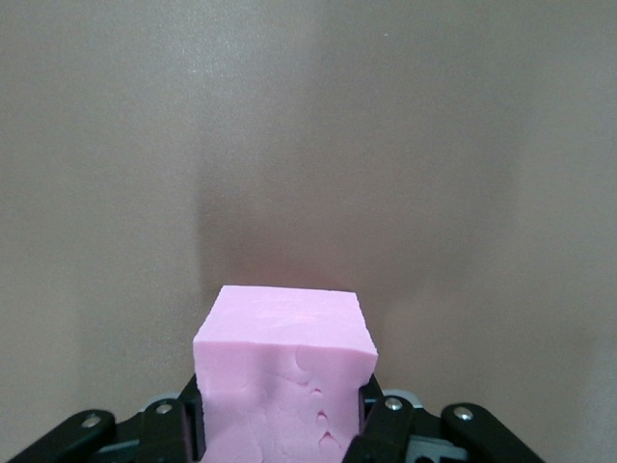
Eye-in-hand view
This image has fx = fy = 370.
In this image, the depth of point (422, 141) is roughly 6.7 in.
Point (114, 142) has a depth from the camera of 6.5 in.
Point (135, 360) is at a depth of 7.1 in.
The depth of point (72, 127) is 6.4 in.
